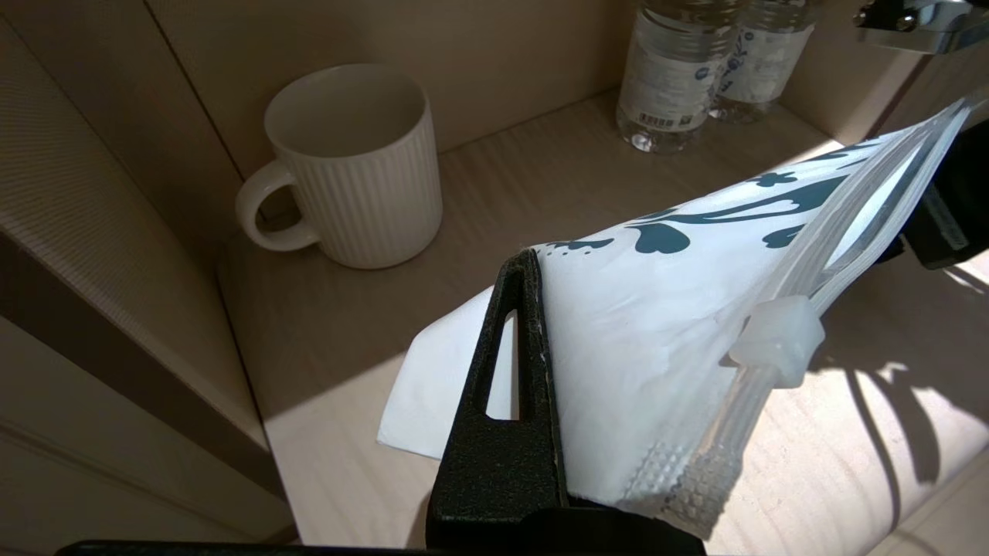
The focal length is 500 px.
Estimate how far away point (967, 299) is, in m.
0.32
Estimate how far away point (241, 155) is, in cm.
31.5
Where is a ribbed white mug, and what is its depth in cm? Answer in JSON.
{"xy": [348, 120], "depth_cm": 31.7}
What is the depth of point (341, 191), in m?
0.27
